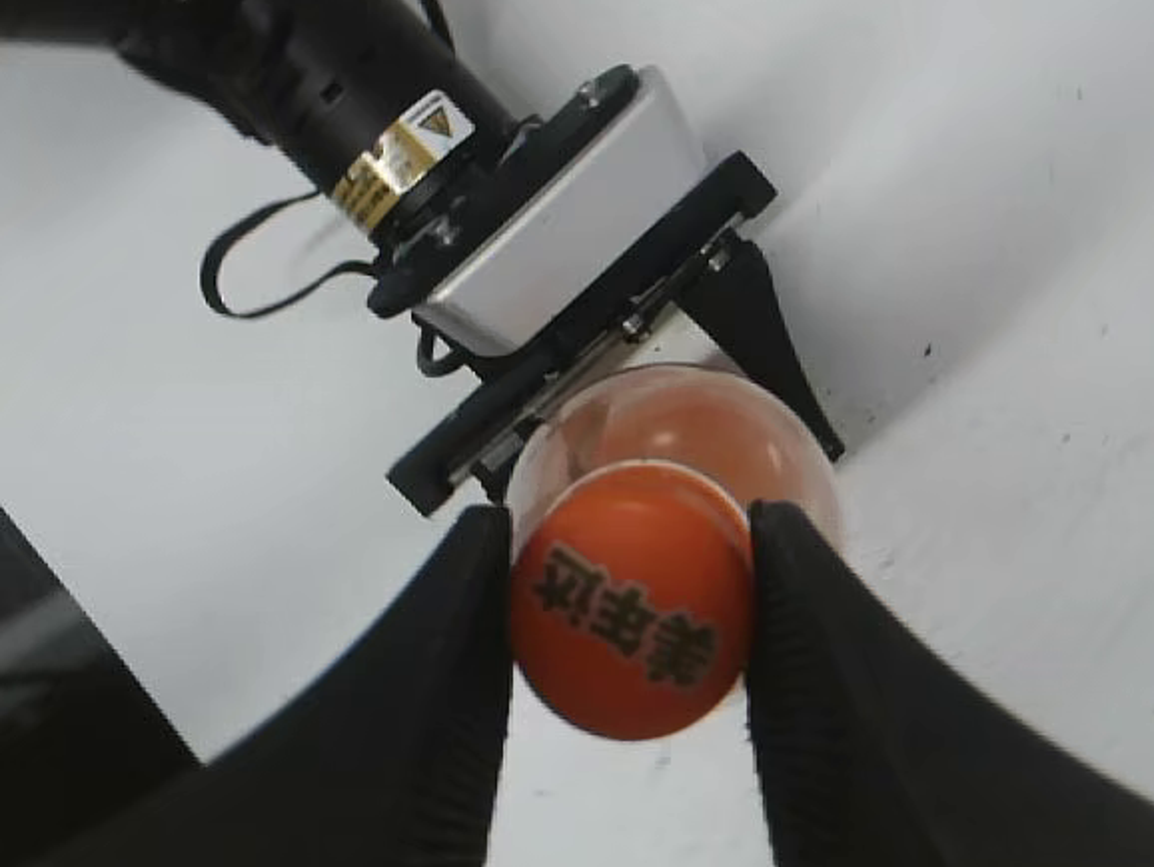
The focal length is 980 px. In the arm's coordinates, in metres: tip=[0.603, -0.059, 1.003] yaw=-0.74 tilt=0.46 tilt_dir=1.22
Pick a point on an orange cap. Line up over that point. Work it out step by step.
Orange cap: pixel (631, 590)
Going straight down, the gripper lands at: (633, 588)
Gap right in the picture ~ 0.002 m
Gap up in the picture ~ 0.003 m
Picture right, in the arm's axes = (cos(yaw), sin(yaw)) = (cos(-0.74), sin(-0.74)) = (0.738, -0.674)
Picture up, in the arm's axes = (-sin(yaw), cos(yaw)) = (0.674, 0.738)
Move = gap right * picture right + gap up * picture up = 0.002 * (0.738, -0.674) + 0.003 * (0.674, 0.738) = (0.003, 0.001) m
New position = tip + move = (0.603, -0.059) + (0.003, 0.001) = (0.606, -0.058) m
Distance to move = sqrt(0.003**2 + 0.001**2) = 0.003 m
Already lined up (within 0.02 m)? 0.003 < 0.02, so yes
